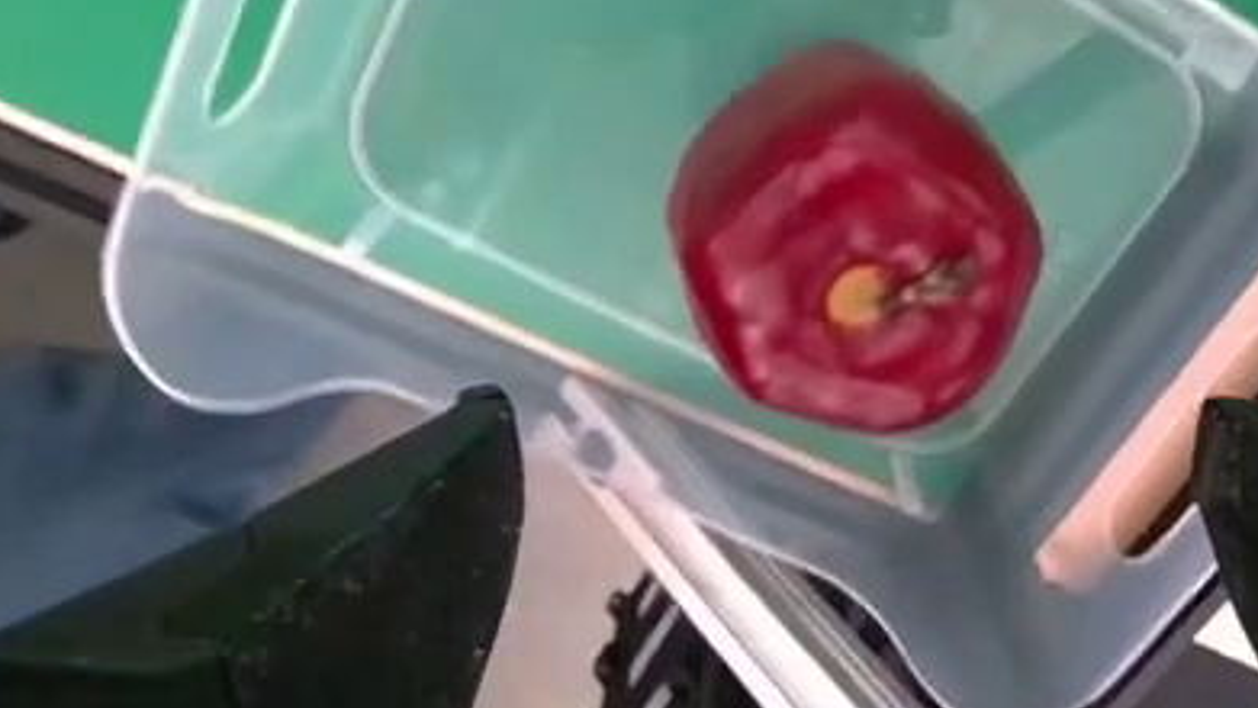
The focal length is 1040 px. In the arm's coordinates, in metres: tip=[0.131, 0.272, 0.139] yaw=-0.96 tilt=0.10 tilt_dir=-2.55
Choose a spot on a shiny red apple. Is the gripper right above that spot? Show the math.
Shiny red apple: pixel (851, 281)
Where the gripper would land: (839, 190)
Gap right in the image ≈ 0.002 m
Gap up in the image ≈ -0.015 m
Image right, in the arm's axes = (cos(yaw), sin(yaw)) = (cos(-0.96), sin(-0.96)) = (0.574, -0.819)
Image up, in the arm's axes = (-sin(yaw), cos(yaw)) = (0.819, 0.574)
Move = gap right × image right + gap up × image up = 0.002 × (0.574, -0.819) + (-0.015) × (0.819, 0.574) = (-0.011, -0.010) m
Target = tip + move = (0.131, 0.272) + (-0.011, -0.010) = (0.120, 0.262) m
Length of the move = √((-0.011)² + (-0.010)²) = 0.015 m
Lined up (within 0.02 m)? 0.015 < 0.02, so yes
